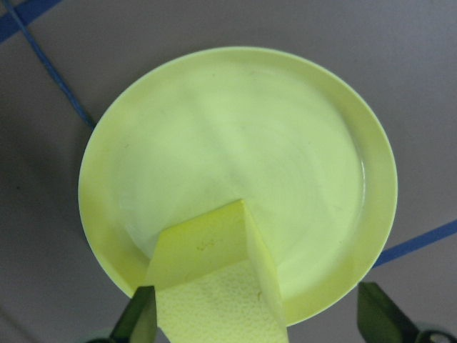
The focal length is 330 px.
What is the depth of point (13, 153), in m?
0.22
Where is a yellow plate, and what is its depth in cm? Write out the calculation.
Location: (224, 125)
Opposite edges: (86, 152), (394, 207)
Apparent span = √((394 - 86)² + (207 - 152)²) = 313 px
Real span ≈ 20.7 cm
Distance = focal length · real span / apparent span = 330 · 20.7 / 313 = 21.8 cm
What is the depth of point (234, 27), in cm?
19.5
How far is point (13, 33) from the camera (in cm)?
19.0
